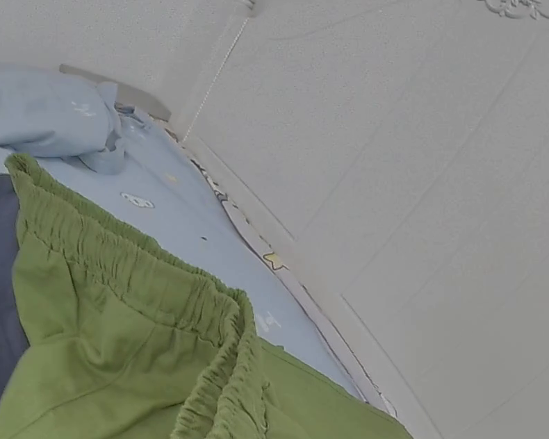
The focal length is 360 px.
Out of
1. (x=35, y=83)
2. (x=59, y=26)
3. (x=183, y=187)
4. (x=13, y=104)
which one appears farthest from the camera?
(x=59, y=26)

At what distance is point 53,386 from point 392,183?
49.5 cm

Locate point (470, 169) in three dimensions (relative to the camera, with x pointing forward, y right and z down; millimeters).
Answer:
(456, 243, -70)

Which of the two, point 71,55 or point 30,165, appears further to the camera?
point 71,55

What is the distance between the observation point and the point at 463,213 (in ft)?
1.474

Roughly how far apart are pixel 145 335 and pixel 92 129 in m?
0.438

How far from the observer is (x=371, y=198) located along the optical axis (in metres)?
0.549

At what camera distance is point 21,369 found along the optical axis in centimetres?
14.7

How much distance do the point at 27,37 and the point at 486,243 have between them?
58.45 inches

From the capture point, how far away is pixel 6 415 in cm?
11.9

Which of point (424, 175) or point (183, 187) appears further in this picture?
point (183, 187)

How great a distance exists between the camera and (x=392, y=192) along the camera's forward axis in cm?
52.7

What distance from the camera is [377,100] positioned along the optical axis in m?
0.583

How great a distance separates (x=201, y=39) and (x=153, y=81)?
0.333 meters

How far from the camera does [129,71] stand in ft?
4.590

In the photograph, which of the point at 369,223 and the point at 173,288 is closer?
the point at 173,288

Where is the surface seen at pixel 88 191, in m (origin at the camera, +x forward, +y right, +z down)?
(0.452, -0.244, -0.049)

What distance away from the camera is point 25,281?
20.1 centimetres

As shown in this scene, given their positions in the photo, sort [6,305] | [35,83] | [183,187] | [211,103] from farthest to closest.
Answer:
[211,103], [183,187], [35,83], [6,305]

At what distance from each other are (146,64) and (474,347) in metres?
1.480

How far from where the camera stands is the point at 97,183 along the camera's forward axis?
1.604ft

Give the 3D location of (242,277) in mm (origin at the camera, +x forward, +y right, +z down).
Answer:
(485, -42, 76)

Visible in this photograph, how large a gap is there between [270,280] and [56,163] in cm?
35.3
